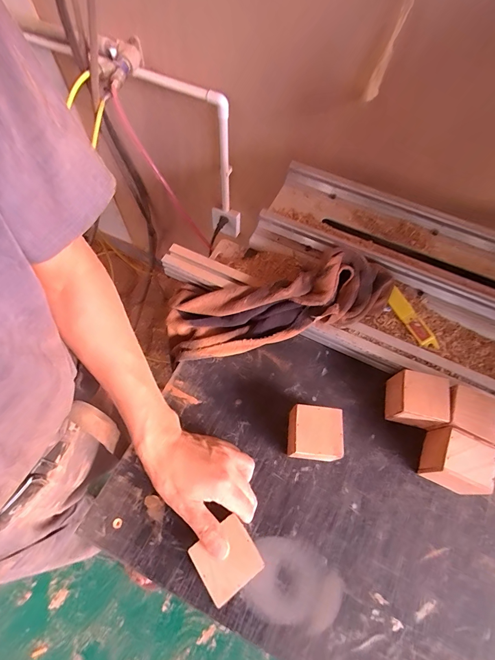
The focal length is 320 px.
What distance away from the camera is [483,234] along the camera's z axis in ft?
1.868

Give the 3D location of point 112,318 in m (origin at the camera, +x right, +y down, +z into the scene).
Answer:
(-0.148, -0.012, 0.352)

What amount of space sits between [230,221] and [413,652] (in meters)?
0.975

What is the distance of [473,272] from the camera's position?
0.577 metres

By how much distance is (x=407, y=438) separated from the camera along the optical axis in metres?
0.466

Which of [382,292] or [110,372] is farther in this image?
[382,292]

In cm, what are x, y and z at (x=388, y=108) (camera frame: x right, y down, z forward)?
(24.1, -37.7, 55.0)

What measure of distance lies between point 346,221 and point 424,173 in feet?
0.693

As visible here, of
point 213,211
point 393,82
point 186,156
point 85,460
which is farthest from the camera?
point 213,211

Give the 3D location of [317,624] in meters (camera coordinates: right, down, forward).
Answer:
(0.081, 0.338, 0.370)

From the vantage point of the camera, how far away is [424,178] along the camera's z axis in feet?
2.169

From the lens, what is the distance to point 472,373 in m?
0.466

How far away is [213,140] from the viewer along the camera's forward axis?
2.657 ft

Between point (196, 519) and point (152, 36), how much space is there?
34.08 inches

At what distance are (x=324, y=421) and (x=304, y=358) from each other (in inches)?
4.95

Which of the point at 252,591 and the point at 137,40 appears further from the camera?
the point at 137,40

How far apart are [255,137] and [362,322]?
51.8 cm

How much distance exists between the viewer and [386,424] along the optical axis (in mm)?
472

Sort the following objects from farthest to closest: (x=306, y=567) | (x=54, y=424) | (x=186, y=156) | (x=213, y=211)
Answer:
(x=213, y=211), (x=186, y=156), (x=306, y=567), (x=54, y=424)

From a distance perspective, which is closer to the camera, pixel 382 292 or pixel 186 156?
pixel 382 292

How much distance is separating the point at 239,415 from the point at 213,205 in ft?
2.305

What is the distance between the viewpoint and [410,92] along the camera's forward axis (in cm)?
47.1

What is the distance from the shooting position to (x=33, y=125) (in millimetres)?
234
